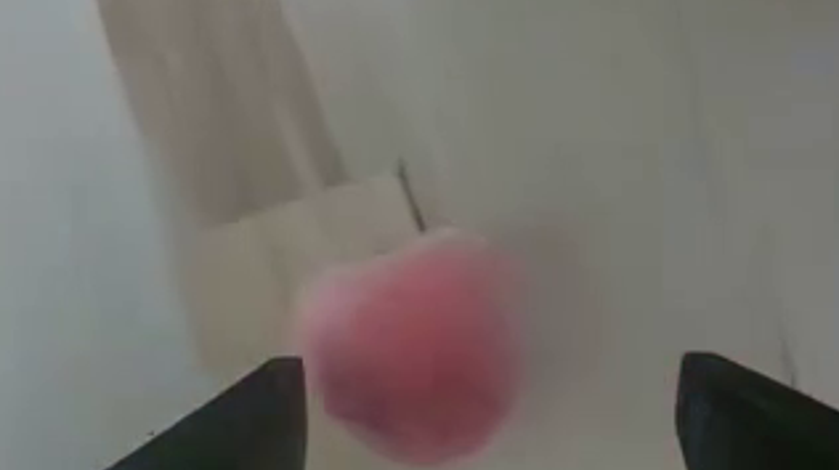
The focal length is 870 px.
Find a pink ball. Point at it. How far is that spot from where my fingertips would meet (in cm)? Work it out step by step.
Where the fingertips would meet: at (495, 384), depth: about 10.9 cm
Pink ball: at (404, 338), depth: about 12.8 cm
Ahead = object depth - fingertip depth = 12.8 - 10.9 = 1.9 cm
Right of the fingertips: about -1.2 cm
Down from the fingertips: about -0.4 cm
Total distance = sqrt(ahead^2 + right^2 + down^2) = sqrt(1.9^2 + (-1.2)^2 + (-0.4)^2) = 2.3 cm
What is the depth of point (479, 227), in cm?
13.4
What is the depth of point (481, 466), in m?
0.133
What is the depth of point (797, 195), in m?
0.133
